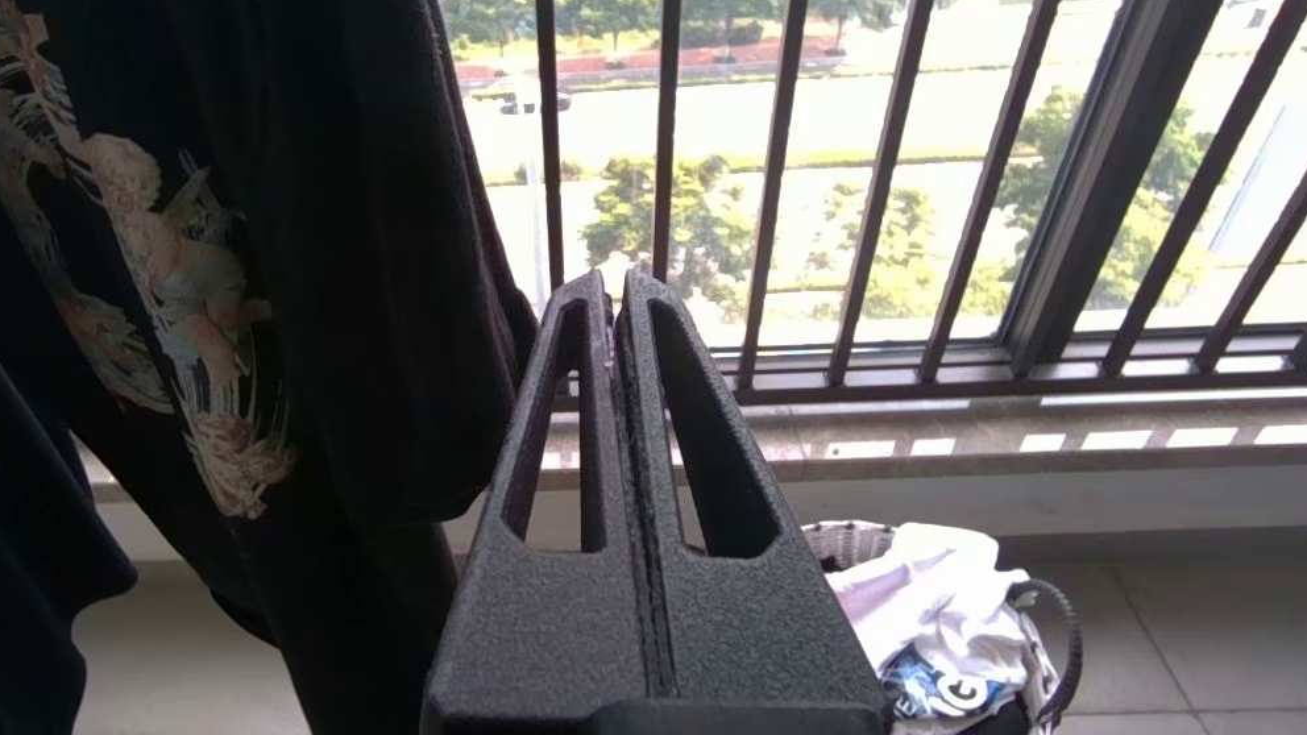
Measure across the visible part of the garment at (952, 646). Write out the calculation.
Physical span ≈ 21.0 cm
Edge pixels: (908, 525), (979, 721)
Span in the image = √((979 − 908)² + (721 − 525)²) = 208 px
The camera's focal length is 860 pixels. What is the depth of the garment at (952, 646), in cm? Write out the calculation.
Distance from the camera = focal length × physical span / span in the image = 860 × 21.0 / 208 = 86.8 cm
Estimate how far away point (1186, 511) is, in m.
1.233
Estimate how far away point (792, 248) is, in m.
1.089
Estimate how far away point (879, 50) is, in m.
0.907
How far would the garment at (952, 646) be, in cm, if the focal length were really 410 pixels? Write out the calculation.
Distance from the camera = focal length × physical span / span in the image = 410 × 21.0 / 208 = 41.4 cm
